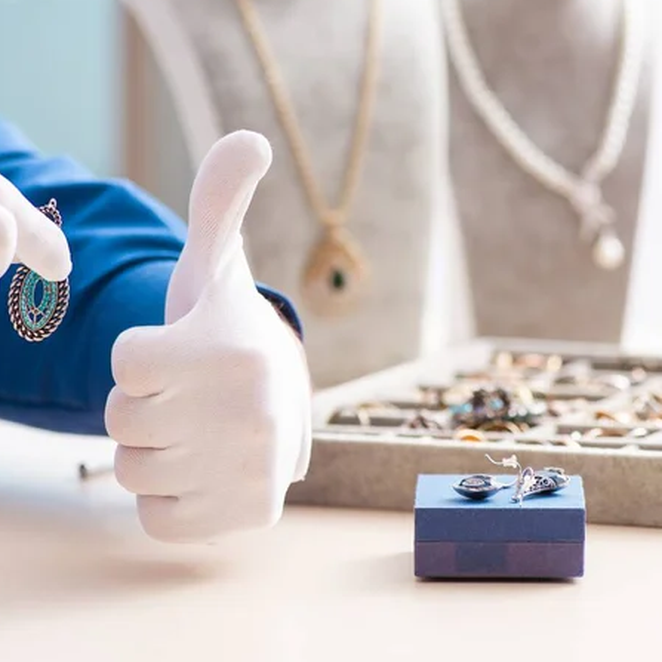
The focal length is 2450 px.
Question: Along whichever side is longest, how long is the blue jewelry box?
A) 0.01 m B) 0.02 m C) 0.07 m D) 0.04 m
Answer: C

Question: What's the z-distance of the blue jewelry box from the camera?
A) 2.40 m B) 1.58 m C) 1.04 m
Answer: C

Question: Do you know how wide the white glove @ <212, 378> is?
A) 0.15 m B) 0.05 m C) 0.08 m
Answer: C

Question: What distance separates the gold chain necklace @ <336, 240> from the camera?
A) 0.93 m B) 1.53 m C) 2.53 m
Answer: B

